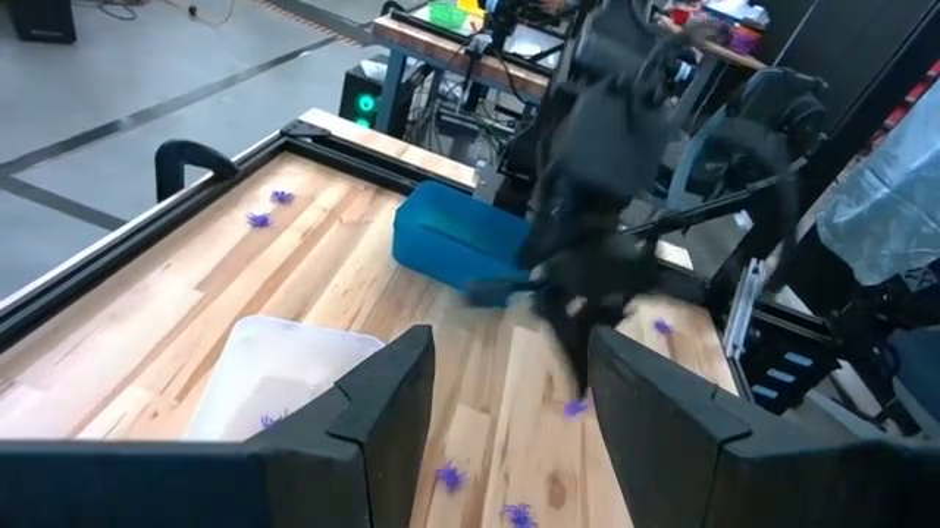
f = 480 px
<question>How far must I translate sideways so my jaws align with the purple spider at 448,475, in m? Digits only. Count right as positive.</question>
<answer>-0.03</answer>
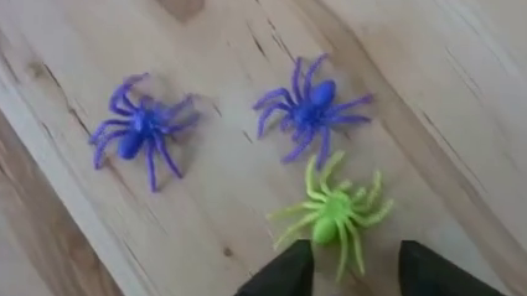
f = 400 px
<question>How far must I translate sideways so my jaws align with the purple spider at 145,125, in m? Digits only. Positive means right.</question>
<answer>-0.06</answer>
